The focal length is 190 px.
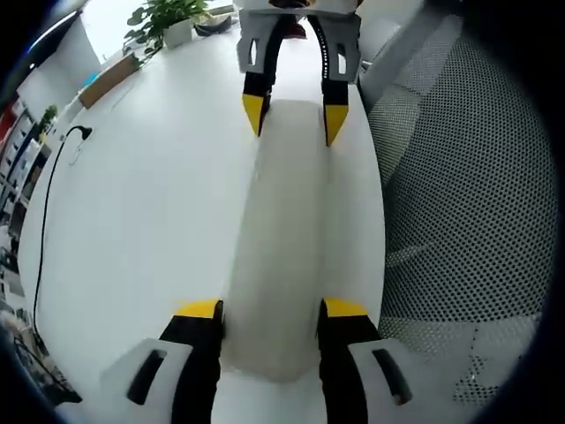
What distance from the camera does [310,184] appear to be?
0.405 feet

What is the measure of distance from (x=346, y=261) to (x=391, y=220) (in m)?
0.068

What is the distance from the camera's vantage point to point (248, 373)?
0.077 m

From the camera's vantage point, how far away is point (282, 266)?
0.331 ft

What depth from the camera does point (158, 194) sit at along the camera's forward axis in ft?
0.533

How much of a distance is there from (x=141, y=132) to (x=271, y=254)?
27.3 cm

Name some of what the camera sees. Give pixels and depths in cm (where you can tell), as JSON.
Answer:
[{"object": "white table", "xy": [142, 195], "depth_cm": 16.4}, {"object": "potted plant", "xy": [169, 17]}, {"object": "cardboard box", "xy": [106, 74]}, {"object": "grey mesh chair", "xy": [458, 195]}, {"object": "black cable", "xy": [45, 203]}]

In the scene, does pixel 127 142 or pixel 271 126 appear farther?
pixel 127 142

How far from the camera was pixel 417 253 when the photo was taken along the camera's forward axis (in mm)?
121

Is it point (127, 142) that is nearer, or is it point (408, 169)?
point (408, 169)

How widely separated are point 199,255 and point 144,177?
122 mm

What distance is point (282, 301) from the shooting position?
0.093m

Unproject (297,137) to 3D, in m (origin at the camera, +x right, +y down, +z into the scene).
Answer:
(0.018, -0.065, 0.148)

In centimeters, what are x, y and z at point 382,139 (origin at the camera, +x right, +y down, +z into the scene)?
(12.6, -9.0, 18.3)

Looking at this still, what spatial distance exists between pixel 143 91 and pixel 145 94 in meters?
0.033

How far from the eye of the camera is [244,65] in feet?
0.396

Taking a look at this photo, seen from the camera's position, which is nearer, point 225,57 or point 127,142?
point 127,142

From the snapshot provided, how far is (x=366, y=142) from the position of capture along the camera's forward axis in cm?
17.7
